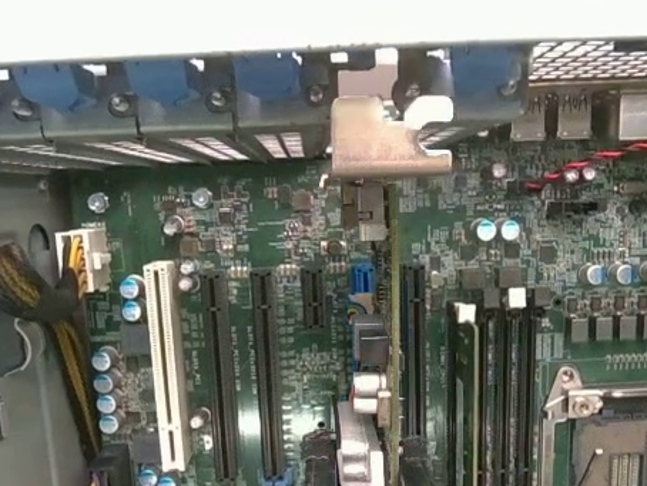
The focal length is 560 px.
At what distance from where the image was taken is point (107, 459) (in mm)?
222

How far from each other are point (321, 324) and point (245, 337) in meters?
0.033

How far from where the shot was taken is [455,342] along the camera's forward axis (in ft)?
0.741

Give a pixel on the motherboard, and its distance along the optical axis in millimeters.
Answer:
(233, 224), 230 millimeters

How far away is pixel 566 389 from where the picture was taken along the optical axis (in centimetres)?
23.6

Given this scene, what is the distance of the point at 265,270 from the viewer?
22.5 cm

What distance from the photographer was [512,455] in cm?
23.8

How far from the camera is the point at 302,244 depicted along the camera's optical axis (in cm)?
23.1

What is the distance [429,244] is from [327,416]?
8.5cm

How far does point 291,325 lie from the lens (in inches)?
9.17

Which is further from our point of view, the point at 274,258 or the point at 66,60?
the point at 274,258

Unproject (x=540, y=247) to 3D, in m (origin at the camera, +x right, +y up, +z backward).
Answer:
(0.090, -0.002, -0.233)

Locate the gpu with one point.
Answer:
(366, 411)

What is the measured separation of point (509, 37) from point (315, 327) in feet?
0.523

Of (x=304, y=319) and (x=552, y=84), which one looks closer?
(x=552, y=84)

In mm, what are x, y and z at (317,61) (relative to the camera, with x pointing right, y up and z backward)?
(-1, 38, -120)

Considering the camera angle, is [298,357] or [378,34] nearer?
[378,34]

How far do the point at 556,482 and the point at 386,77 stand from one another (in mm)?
205

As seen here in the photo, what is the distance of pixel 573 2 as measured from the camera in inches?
3.16
